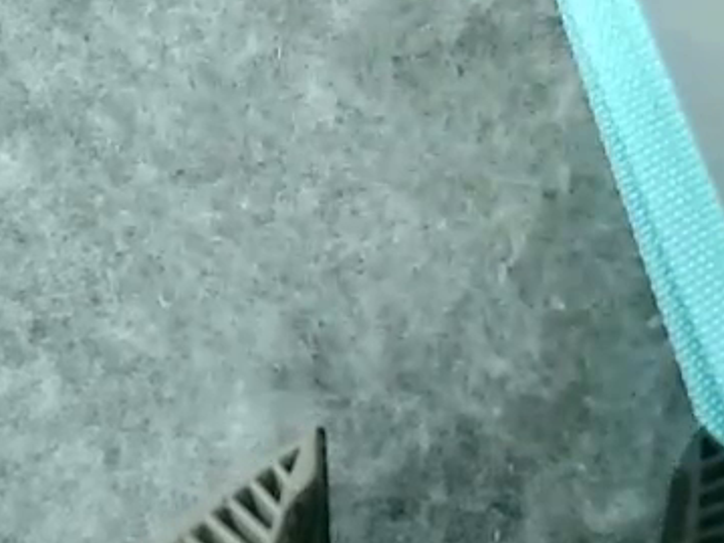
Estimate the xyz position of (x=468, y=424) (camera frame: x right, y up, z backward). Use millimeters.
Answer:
(17, -24, -143)

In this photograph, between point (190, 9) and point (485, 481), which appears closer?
point (485, 481)

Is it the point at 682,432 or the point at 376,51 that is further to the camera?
the point at 376,51

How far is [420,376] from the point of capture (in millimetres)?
147

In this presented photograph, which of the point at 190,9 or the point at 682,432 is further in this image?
the point at 190,9

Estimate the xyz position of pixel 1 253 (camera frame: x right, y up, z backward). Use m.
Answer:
(-0.062, 0.003, -0.163)

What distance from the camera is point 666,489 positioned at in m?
0.13

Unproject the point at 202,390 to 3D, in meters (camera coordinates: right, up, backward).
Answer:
(-0.026, -0.020, -0.151)

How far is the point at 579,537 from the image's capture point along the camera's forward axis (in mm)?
136

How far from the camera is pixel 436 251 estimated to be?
0.15 meters

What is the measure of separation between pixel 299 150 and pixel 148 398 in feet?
0.16

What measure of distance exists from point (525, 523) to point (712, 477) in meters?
0.04

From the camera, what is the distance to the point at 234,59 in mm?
168

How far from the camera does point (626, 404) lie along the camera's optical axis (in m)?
0.14

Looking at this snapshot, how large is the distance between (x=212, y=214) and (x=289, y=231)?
0.01 metres

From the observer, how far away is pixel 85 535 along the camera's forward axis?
147 millimetres

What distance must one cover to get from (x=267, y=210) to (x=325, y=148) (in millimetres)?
15

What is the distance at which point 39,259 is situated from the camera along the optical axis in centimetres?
16.2

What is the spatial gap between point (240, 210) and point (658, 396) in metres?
0.08

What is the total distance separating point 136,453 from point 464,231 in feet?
0.21

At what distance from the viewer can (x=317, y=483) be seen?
0.389ft
